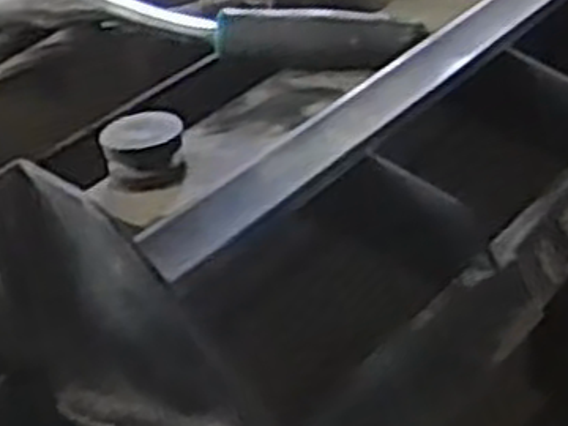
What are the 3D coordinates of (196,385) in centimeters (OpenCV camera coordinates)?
(-1.8, 3.7, 24.8)

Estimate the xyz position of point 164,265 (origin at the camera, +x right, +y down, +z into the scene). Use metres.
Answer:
(-0.026, 0.011, 0.255)

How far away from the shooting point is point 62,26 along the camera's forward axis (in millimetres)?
383

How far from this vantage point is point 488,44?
34.5cm

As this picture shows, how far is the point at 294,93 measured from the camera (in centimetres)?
35.7

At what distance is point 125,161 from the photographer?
316mm

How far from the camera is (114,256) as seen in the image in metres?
0.245

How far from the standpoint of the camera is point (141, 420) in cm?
25.7

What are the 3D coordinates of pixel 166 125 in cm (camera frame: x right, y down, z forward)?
(-3.2, -2.4, 31.7)

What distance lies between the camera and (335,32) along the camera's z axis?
14.20 inches

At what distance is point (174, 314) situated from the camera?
0.799 feet

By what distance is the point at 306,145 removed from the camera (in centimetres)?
29.4

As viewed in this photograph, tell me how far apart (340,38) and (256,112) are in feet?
0.125
